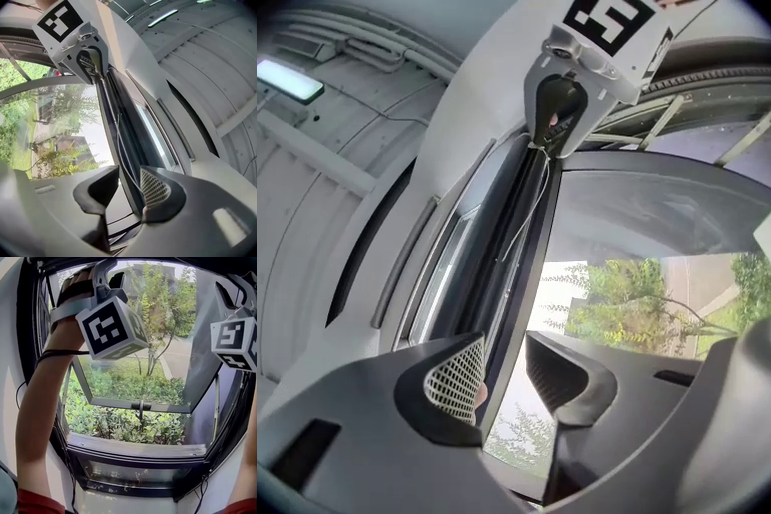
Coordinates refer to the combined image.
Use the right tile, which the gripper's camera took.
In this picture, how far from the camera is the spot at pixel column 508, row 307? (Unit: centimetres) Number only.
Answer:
22.1
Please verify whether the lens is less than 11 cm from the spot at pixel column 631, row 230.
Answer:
No.
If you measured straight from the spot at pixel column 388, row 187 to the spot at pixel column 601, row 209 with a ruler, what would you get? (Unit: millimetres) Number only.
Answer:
1118
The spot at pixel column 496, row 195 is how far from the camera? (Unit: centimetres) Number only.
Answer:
25.6
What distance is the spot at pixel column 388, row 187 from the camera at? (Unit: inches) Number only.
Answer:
29.2
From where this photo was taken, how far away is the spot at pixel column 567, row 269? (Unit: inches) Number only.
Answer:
10.2
